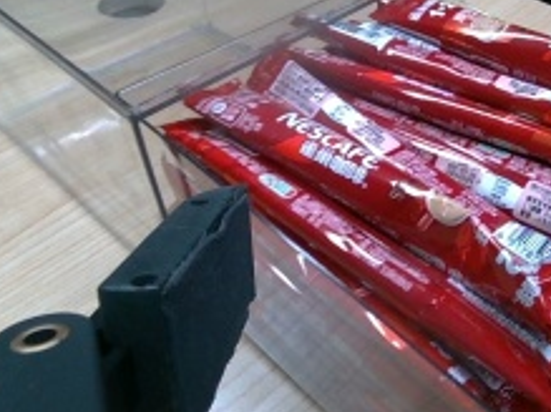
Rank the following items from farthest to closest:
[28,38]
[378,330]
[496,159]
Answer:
1. [28,38]
2. [496,159]
3. [378,330]

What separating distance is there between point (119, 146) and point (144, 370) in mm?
130

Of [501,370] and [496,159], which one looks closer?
[501,370]

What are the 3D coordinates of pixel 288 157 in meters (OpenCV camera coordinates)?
(0.004, -0.015, 0.169)

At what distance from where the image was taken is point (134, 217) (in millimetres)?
232

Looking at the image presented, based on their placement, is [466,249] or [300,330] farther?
[300,330]

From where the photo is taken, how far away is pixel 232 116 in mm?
183

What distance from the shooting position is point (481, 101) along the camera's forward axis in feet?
0.590

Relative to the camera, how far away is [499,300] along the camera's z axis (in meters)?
0.134

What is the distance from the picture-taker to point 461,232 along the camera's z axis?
0.138 m

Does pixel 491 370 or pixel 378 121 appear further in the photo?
pixel 378 121

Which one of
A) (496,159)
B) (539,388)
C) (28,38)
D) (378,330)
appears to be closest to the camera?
(539,388)

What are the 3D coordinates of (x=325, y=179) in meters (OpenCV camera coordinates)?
(0.015, -0.008, 0.162)

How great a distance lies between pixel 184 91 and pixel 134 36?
218mm

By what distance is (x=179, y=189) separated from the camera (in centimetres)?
19.6

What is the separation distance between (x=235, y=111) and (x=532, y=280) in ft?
0.351

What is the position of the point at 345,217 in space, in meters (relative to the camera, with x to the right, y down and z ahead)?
(0.021, 0.003, 0.159)

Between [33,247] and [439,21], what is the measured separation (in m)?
0.212

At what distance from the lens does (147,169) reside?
0.608 ft

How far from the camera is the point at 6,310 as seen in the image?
0.849 ft

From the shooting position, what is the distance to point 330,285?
0.151 m

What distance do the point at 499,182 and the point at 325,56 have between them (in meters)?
0.082

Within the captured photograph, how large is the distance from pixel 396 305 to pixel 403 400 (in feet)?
0.104
